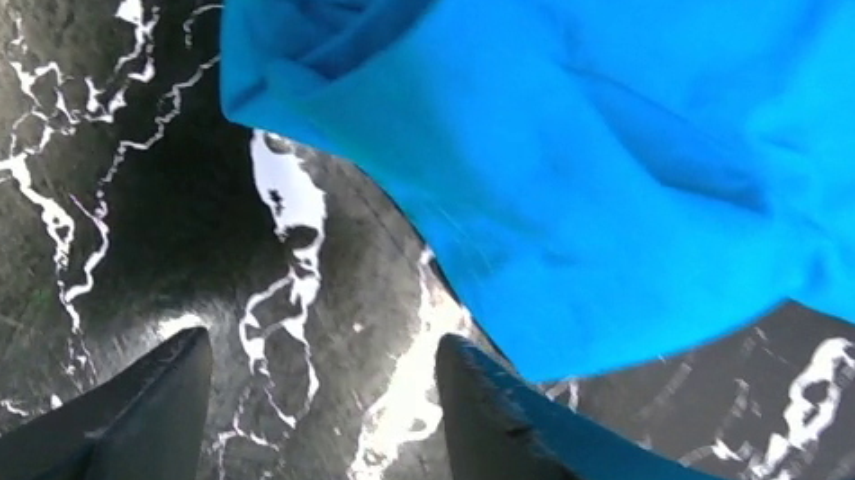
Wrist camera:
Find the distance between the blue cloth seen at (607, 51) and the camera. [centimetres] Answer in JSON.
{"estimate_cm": 18.3}

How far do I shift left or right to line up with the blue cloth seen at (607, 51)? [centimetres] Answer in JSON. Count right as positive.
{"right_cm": 7.3}

